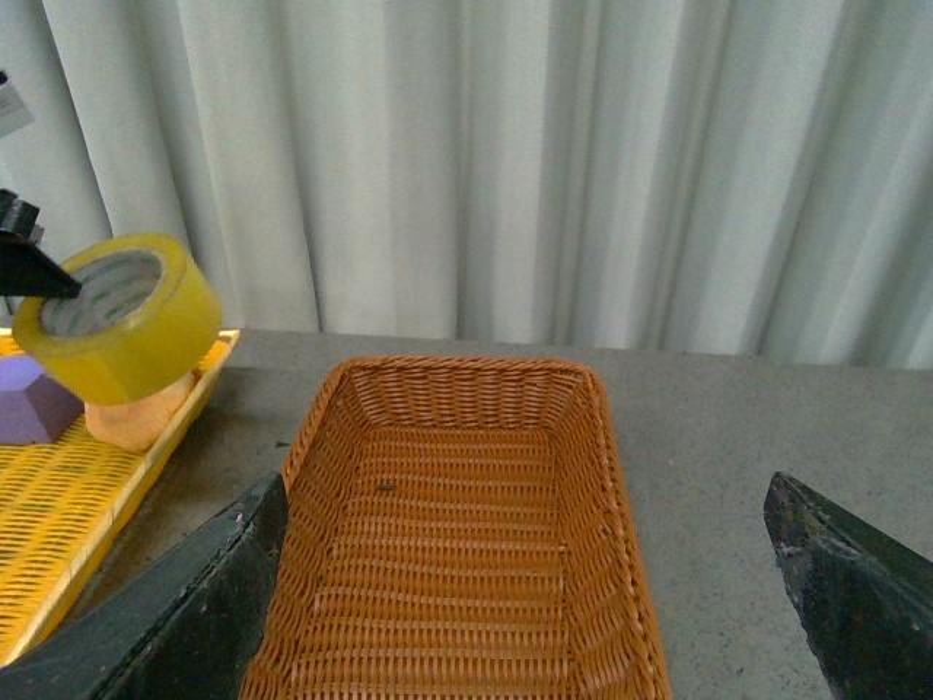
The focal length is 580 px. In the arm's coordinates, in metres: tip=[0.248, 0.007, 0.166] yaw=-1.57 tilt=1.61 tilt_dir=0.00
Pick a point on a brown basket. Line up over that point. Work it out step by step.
Brown basket: pixel (451, 511)
Going straight down, the gripper lands: below the image
Error right in the image ≈ -0.025 m
Error up in the image ≈ 0.263 m
Image right, in the arm's axes = (cos(yaw), sin(yaw)) = (cos(-1.57), sin(-1.57)) = (0.001, -1.000)
Image up, in the arm's axes = (-sin(yaw), cos(yaw)) = (1.000, 0.001)
Move = error right × image right + error up × image up = -0.025 × (0.001, -1.000) + 0.263 × (1.000, 0.001) = (0.263, 0.025) m
Target = tip + move = (0.248, 0.007) + (0.263, 0.025) = (0.511, 0.032) m
Distance to move = √(0.263² + 0.025²) = 0.264 m
Lined up already (within 0.02 m)? 0.264 ≥ 0.02, so no
